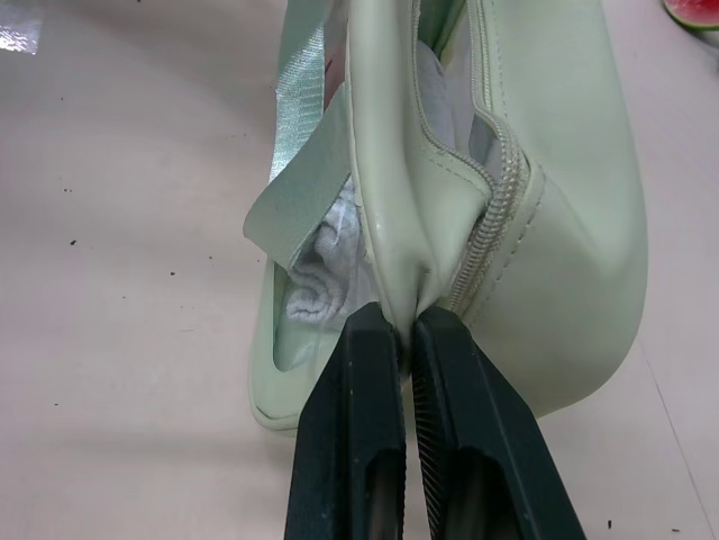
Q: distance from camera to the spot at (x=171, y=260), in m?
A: Around 0.22 meters.
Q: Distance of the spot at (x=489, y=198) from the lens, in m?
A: Around 0.09 meters.
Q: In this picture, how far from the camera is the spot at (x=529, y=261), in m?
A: Around 0.10 meters.
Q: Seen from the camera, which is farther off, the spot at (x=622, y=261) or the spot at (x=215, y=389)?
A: The spot at (x=215, y=389).
